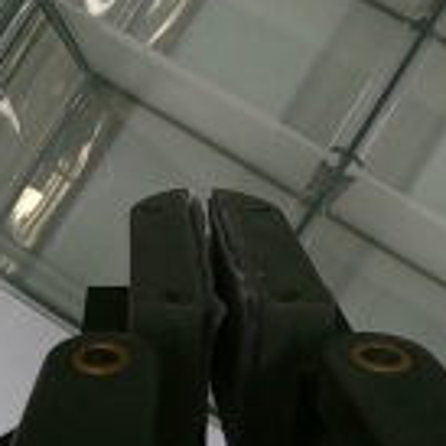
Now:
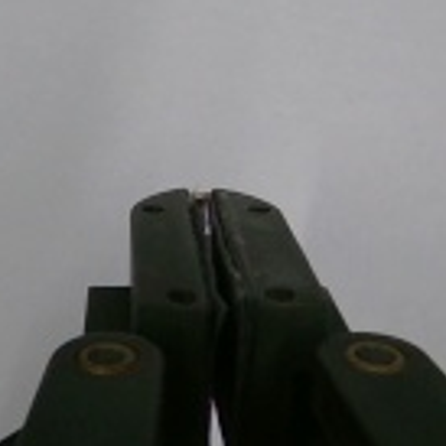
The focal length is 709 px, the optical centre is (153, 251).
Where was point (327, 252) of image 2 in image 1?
out of view
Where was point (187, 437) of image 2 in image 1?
on the gripper
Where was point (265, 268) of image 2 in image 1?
on the gripper
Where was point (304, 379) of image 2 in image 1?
on the gripper
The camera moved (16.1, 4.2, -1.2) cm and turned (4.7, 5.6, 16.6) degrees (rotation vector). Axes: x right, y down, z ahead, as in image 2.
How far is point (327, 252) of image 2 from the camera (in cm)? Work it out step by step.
Match in image 1: out of view, so can't triangulate
Depth ~ 16.1 cm
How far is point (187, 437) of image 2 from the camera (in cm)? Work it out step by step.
Match in image 1: it moves with the camera, so can't triangulate
Depth ~ 8.3 cm
